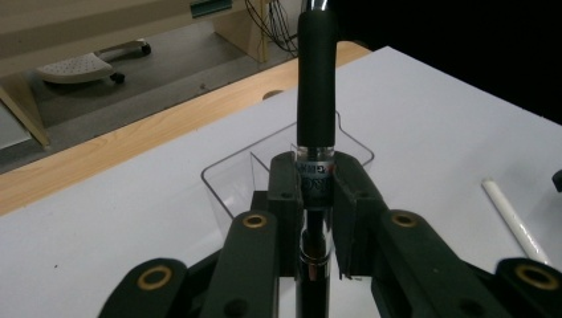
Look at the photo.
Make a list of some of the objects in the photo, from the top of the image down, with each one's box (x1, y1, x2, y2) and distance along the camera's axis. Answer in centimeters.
- office chair: [36, 38, 151, 83]; 149.4 cm
- clear plastic container: [201, 113, 374, 235]; 23.1 cm
- white stick: [482, 179, 550, 265]; 27.4 cm

